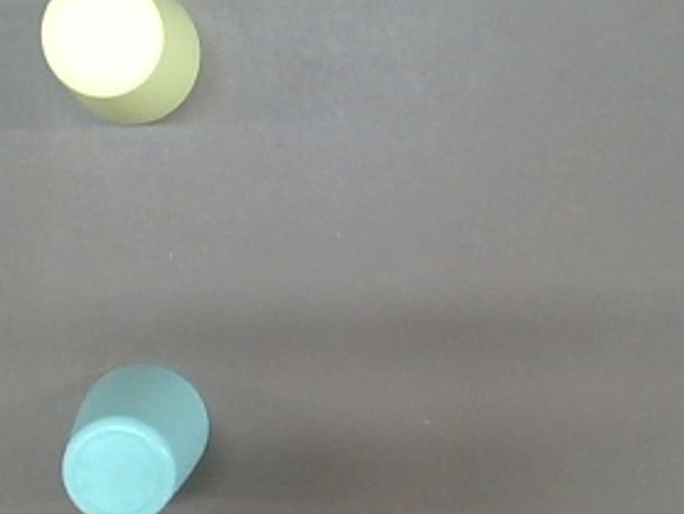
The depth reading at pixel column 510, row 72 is 53.0 cm.
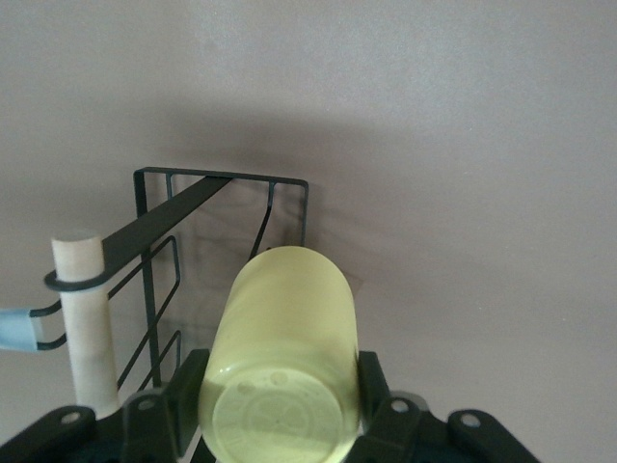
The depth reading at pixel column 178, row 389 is 12.4 cm.
